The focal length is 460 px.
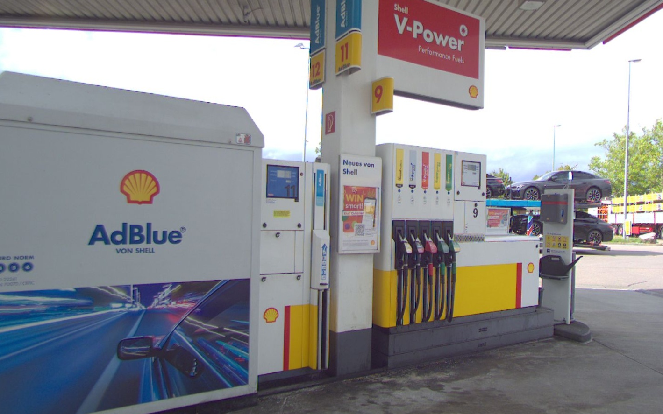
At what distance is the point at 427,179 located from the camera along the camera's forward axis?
4.64 meters

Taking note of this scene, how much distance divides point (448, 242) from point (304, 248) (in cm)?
154

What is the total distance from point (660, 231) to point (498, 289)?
37.3 metres

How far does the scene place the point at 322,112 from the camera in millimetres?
4411

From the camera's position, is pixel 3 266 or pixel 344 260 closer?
pixel 3 266

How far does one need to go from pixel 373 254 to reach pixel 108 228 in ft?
7.77

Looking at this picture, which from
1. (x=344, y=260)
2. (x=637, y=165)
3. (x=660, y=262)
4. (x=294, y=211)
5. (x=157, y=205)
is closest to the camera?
(x=157, y=205)

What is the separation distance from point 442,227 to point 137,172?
295cm

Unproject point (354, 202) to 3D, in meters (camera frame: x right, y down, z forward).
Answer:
(0.22, -0.04, 4.25)

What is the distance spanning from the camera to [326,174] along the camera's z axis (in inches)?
171

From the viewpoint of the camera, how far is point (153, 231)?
3.29m

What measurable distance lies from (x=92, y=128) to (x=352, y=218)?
2.17 m

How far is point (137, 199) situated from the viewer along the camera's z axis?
10.6 ft

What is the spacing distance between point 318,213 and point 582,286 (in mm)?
8410

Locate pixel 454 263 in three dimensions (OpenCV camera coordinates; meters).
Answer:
(1.32, 0.58, 4.83)

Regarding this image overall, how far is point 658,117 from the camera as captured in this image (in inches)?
2281

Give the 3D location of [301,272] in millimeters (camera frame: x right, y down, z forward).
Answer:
(-259, 547, 3998)

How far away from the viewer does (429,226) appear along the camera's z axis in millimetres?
4636

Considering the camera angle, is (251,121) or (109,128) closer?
(109,128)

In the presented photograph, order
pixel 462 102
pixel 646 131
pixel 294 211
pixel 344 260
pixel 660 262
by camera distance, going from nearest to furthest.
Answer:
1. pixel 294 211
2. pixel 344 260
3. pixel 462 102
4. pixel 660 262
5. pixel 646 131

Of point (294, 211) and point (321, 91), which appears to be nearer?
point (294, 211)

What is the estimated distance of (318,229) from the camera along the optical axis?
4066 mm

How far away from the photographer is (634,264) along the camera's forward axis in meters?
15.1
